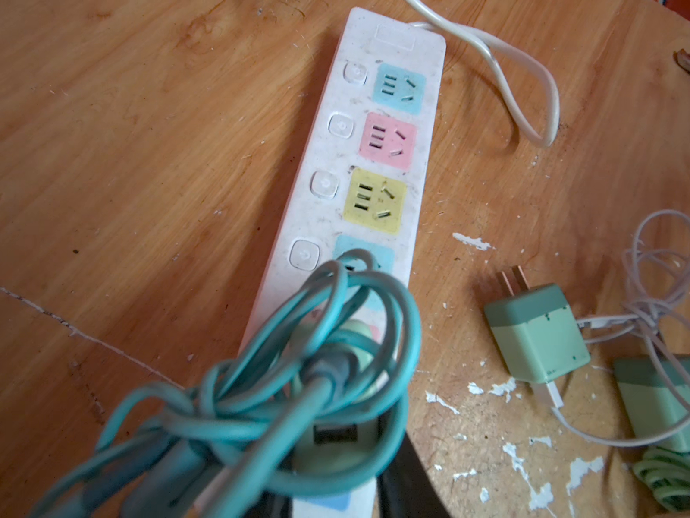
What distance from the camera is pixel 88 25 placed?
8.16 inches

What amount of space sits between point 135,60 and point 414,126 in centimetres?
21.0

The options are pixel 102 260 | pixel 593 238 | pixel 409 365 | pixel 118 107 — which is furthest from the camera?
pixel 593 238

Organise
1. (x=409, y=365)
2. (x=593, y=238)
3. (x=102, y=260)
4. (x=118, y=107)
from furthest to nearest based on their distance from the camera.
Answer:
(x=593, y=238) → (x=118, y=107) → (x=102, y=260) → (x=409, y=365)

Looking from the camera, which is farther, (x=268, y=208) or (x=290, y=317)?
(x=268, y=208)

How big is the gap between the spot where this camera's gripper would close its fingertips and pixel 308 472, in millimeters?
30

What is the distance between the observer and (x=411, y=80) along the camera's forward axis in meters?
0.202

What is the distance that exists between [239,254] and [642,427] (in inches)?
10.53

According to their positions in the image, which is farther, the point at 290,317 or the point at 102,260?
the point at 102,260

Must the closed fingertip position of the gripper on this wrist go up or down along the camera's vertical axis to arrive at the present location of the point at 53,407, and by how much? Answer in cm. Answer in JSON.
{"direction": "down", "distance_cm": 2.4}

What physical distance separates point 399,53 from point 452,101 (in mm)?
64

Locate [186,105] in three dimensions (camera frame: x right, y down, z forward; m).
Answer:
(-0.115, -0.104, 0.203)

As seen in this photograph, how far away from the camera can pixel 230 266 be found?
180mm

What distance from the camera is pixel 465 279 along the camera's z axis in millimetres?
204

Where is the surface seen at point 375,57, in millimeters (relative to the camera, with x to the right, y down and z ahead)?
(22, -134, 202)

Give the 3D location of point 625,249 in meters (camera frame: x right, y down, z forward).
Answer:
(0.215, -0.007, 0.230)

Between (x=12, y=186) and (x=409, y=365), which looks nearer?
(x=409, y=365)

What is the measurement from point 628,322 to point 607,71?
238 mm

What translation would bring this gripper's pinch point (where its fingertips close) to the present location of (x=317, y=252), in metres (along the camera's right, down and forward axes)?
(-0.011, -0.051, 0.064)

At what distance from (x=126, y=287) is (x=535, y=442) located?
0.260 meters

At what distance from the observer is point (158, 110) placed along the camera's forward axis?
199mm

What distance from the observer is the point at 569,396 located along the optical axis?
19.4 cm

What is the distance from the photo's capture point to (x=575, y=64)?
279mm

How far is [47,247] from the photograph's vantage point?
16.6 cm

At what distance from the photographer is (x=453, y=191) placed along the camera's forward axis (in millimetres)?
220

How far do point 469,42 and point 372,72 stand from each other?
3.99 inches

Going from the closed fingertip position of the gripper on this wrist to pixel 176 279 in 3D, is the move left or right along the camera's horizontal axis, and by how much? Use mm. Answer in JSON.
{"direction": "left", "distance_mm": 99}
